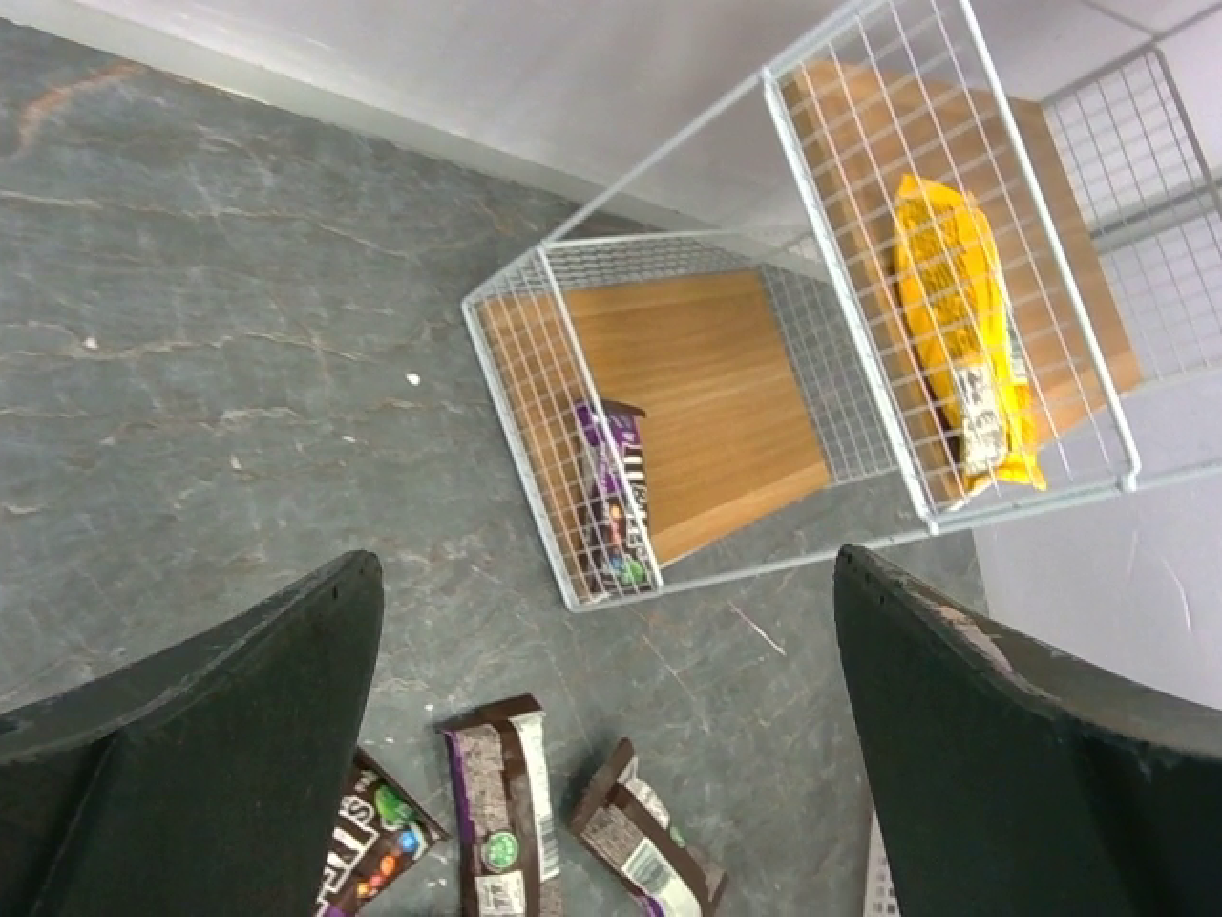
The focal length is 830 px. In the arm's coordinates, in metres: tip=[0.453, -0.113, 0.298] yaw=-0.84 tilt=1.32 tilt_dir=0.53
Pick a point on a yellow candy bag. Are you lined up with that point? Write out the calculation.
Yellow candy bag: at (953, 285)
Going straight down, the gripper lands at: (192, 689)
Gap right in the picture ≈ 0.189 m
Gap up in the picture ≈ 0.145 m
Picture right, in the arm's axes = (cos(yaw), sin(yaw)) = (cos(-0.84), sin(-0.84)) = (0.667, -0.745)
Picture up, in the arm's axes = (-sin(yaw), cos(yaw)) = (0.745, 0.667)
Move = gap right × picture right + gap up × picture up = 0.189 × (0.667, -0.745) + 0.145 × (0.745, 0.667) = (0.234, -0.044) m
Goal = tip + move = (0.453, -0.113) + (0.234, -0.044) = (0.687, -0.157) m
Distance to move = √(0.234² + (-0.044)²) = 0.238 m
Lined up (within 0.02 m)? 0.238 ≥ 0.02, so no
